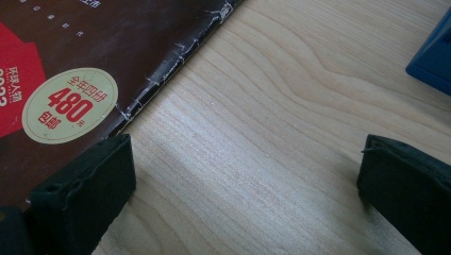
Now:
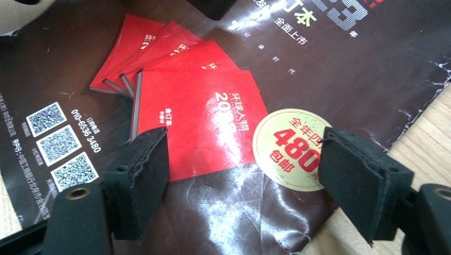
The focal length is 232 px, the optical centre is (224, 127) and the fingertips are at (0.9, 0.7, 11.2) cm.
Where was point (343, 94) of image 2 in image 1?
[128, 43]
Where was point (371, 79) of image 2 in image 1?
[159, 22]
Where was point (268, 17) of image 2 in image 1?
out of view
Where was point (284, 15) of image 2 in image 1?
out of view
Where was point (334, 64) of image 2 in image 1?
[125, 17]
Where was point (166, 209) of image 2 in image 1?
out of view
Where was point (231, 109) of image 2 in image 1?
[5, 84]
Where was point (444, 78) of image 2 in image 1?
[221, 5]
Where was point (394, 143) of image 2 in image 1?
[166, 76]
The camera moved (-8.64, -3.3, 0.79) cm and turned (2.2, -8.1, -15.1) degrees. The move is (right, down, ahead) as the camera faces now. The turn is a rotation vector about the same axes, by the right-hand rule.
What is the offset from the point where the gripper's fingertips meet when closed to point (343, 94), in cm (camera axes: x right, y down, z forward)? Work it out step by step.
In image 1: (128, 43)
Lens distortion: small
Without the rotation = (128, 43) rotated by (-2.2, 8.1, 15.1) degrees = (187, 39)
Parallax in x = 187 - 343 = -156 px
Pixels from centre = 187 - 224 = -37 px
Depth = (focal length * move right - pixels from centre * move ahead) / parallax = (232 * (-8.64) - (-37) * 0.79) / (-156) = (-2004.48 - (-29.23)) / (-156) = -1975.25 / (-156) = 12.7 cm
Right of the camera = (x - centre x) * depth / focal length = (343 - 224) * 12.7 / 232 = 6.5 cm
Down from the camera = (y - centre y) * depth / focal length = (94 - 127) * 12.7 / 232 = -1.8 cm
Offset = (right, down, depth) - fingertips = (6.5, -1.8, 12.7) - (0.9, 0.7, 11.2) = (5.6, -2.5, 1.5) cm
Between the fingers? no
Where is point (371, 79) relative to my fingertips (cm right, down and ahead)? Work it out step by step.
In image 1: (159, 22)
Lens distortion: small
Without the rotation = (159, 22) rotated by (-2.2, 8.1, 15.1) degrees = (221, 26)
Parallax in x = 221 - 371 = -150 px
Pixels from centre = 221 - 224 = -3 px
Depth = (focal length * move right - pixels from centre * move ahead) / parallax = (232 * (-8.64) - (-3) * 0.79) / (-150) = (-2004.48 - (-2.37)) / (-150) = -2002.11 / (-150) = 13.3 cm
Right of the camera = (x - centre x) * depth / focal length = (371 - 224) * 13.3 / 232 = 8.4 cm
Down from the camera = (y - centre y) * depth / focal length = (79 - 127) * 13.3 / 232 = -2.8 cm
Offset = (right, down, depth) - fingertips = (8.4, -2.8, 13.3) - (0.9, 0.7, 11.2) = (7.5, -3.5, 2.1) cm
Between the fingers? no
